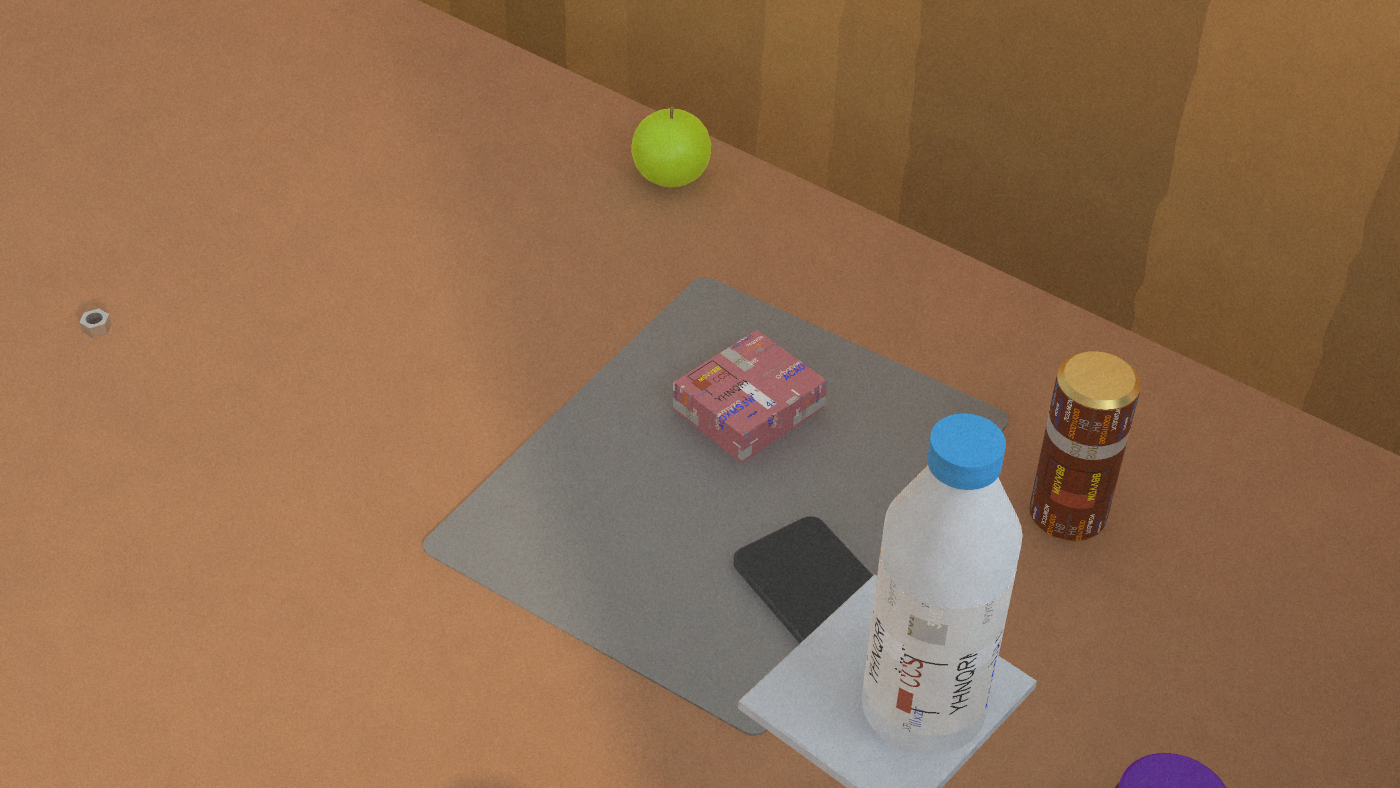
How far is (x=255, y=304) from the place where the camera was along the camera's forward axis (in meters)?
1.42

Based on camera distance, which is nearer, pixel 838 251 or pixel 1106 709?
pixel 1106 709

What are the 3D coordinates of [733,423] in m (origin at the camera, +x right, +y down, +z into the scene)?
(0.023, 0.021, 1.295)

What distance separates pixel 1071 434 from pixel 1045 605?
0.12m

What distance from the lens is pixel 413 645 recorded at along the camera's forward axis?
3.910 feet

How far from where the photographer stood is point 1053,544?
4.140 feet

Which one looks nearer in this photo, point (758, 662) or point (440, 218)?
point (758, 662)

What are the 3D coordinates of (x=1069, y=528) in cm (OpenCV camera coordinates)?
(24.8, 9.0, 125.0)

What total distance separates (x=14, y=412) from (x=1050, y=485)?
2.401ft

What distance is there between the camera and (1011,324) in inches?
55.88

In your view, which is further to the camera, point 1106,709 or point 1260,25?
point 1260,25

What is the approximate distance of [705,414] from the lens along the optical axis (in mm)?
1312

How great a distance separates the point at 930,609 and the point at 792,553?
46.6 centimetres

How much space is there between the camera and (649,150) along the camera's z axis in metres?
1.49

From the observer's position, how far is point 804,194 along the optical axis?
1.53 meters

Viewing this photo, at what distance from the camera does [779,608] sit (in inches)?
47.45

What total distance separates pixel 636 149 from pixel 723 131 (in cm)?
33.2
